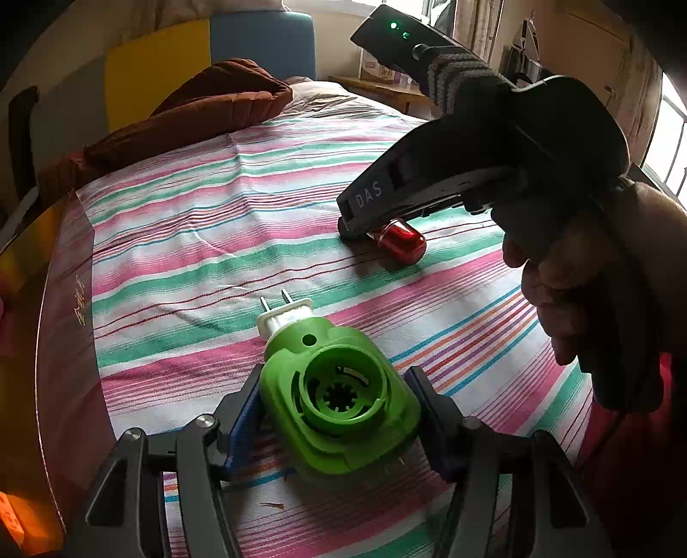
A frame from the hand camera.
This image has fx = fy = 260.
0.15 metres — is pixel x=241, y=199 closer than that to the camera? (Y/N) N.
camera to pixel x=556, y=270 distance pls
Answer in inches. That's 2.9 inches.
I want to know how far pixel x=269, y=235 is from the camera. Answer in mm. That's 181 millimetres.
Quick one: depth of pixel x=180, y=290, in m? 0.145 metres.
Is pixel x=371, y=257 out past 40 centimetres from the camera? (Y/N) N.
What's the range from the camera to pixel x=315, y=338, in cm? I'd say 10.2 centimetres.
